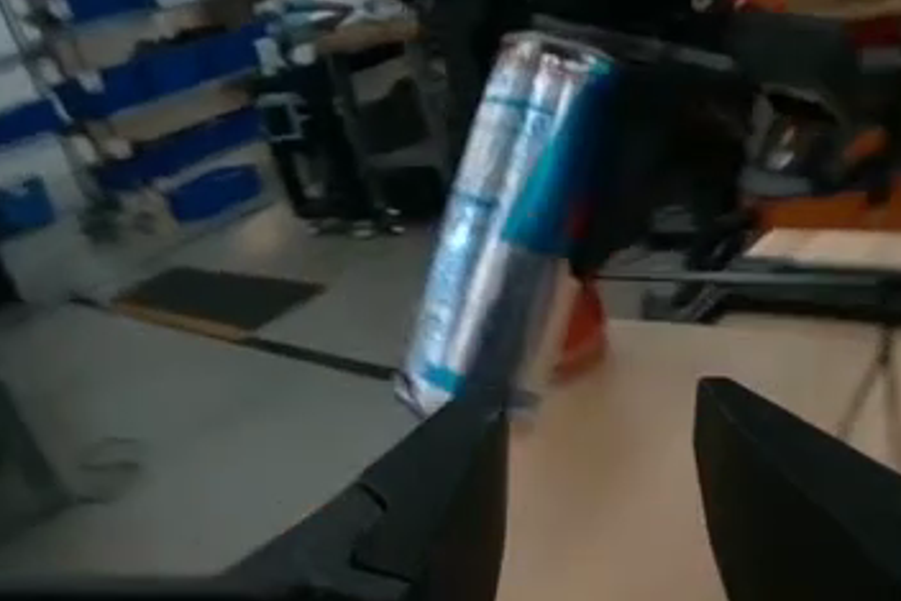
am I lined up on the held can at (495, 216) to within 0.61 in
nope
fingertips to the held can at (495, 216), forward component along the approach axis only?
around 167 mm
